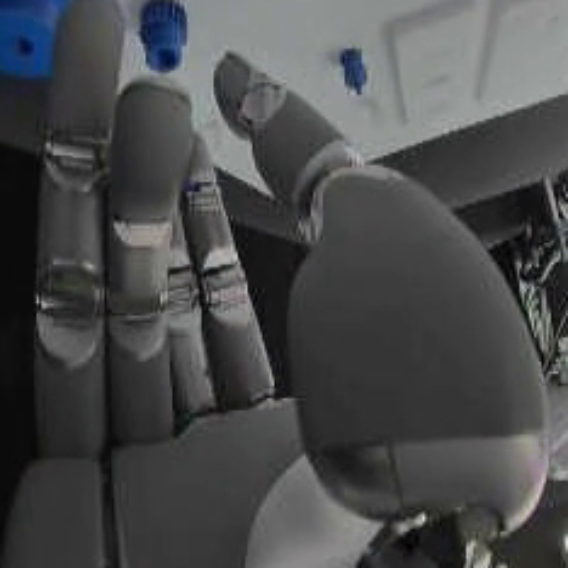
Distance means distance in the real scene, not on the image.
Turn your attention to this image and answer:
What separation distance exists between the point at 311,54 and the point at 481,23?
0.103 metres

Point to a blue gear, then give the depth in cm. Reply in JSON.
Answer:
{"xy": [23, 3], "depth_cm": 7.5}

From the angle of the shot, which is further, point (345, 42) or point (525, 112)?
point (525, 112)

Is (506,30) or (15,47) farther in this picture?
(506,30)

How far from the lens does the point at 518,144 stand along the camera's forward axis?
350 millimetres

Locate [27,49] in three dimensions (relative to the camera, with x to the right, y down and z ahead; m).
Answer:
(-0.104, -0.071, 0.092)

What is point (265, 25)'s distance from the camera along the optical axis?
5.37 inches

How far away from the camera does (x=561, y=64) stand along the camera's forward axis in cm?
18.0

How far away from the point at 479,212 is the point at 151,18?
1.385m

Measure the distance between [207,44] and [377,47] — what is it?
0.314 ft

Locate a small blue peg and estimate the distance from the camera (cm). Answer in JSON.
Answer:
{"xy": [161, 32], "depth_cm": 10.6}

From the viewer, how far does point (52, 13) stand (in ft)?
0.277

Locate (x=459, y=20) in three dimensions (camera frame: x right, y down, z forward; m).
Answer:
(0.097, -0.110, 0.137)

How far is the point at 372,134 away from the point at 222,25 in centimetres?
17.1

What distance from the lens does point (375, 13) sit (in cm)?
13.6

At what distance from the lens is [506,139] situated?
12.91 inches

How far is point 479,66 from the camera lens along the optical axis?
0.180m

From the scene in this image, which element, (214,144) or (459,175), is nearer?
(214,144)

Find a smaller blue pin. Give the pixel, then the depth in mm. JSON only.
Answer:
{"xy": [353, 69], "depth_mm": 161}

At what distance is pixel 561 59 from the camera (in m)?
0.175
